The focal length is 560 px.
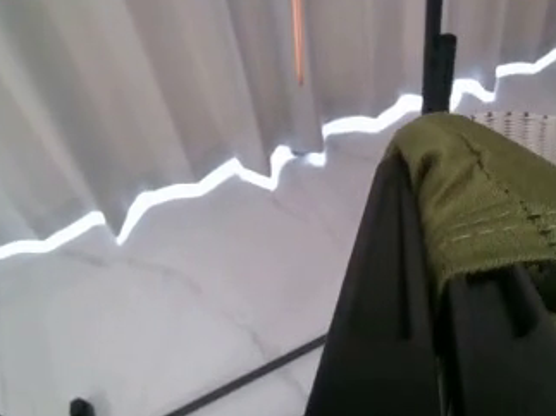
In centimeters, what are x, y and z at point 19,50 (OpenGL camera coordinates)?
(-50.8, 31.7, -119.9)

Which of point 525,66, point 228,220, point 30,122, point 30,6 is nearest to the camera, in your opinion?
point 30,6

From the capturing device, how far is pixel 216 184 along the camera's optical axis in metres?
1.64

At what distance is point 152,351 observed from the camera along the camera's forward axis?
1.32 m

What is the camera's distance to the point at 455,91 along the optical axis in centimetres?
174.7

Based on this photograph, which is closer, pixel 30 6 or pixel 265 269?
pixel 30 6

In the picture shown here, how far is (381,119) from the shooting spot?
67.55 inches

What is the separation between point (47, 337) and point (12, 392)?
130 mm

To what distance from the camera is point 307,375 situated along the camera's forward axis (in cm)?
119.4

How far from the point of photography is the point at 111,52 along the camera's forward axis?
128.4 centimetres

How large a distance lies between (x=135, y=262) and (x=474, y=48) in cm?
116.3

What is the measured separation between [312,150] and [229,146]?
0.24 m

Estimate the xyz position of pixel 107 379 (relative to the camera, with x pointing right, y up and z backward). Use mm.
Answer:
(-357, -367, -1298)

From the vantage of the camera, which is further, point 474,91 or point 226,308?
point 474,91

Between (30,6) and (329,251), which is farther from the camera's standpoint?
(329,251)

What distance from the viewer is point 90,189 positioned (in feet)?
4.80

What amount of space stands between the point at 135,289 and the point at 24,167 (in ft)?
1.26

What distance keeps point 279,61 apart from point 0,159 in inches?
26.73

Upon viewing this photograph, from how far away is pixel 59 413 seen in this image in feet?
4.15

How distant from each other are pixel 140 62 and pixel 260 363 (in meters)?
0.72

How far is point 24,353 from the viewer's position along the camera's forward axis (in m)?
1.37

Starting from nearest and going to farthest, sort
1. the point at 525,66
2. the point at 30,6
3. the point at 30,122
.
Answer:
the point at 30,6
the point at 30,122
the point at 525,66

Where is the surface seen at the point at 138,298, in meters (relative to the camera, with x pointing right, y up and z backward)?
(-0.323, -0.215, -1.426)
